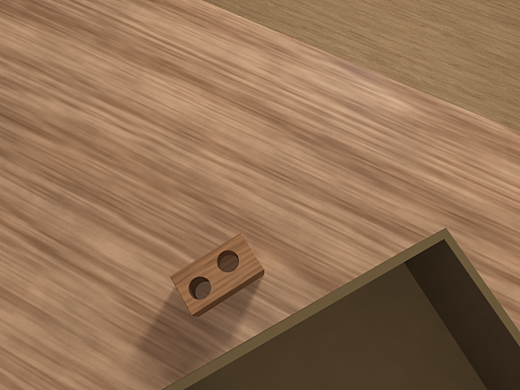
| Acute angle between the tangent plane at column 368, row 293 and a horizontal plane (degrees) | 0 |
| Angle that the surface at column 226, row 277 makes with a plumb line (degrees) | 90 |
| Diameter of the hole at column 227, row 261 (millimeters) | 16 |
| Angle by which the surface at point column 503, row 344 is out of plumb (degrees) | 0 |
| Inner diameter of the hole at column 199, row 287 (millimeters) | 16 |
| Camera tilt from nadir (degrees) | 18 |
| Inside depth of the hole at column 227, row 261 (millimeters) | 19 |
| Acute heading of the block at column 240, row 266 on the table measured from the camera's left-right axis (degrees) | 32 |
